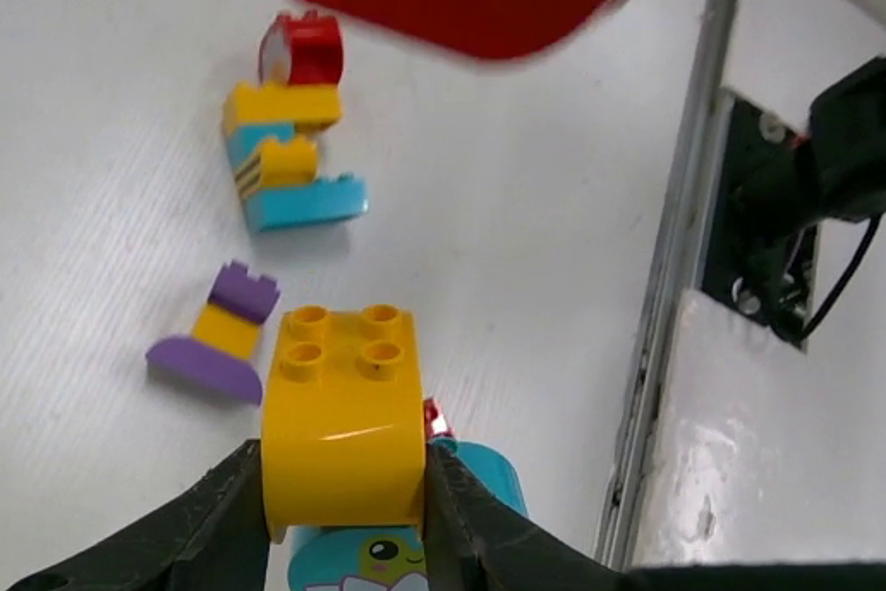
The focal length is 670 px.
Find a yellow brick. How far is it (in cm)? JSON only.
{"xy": [218, 329], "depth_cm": 34.5}
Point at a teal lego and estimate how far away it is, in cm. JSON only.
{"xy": [321, 201], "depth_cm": 37.9}
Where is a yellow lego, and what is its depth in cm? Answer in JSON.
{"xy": [344, 445], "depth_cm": 13.2}
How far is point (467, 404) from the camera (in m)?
0.43
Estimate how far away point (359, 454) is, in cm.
13.2
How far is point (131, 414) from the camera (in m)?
0.36
